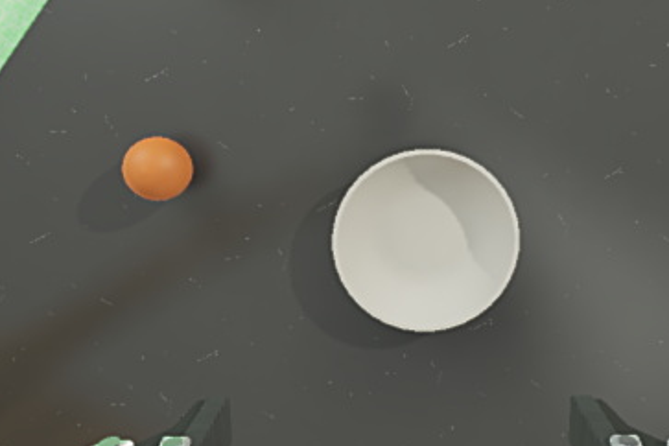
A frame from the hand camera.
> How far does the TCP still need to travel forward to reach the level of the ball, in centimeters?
18.9 cm
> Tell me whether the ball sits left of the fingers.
yes
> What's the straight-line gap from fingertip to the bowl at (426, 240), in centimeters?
23.1 cm
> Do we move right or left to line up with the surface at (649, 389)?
right
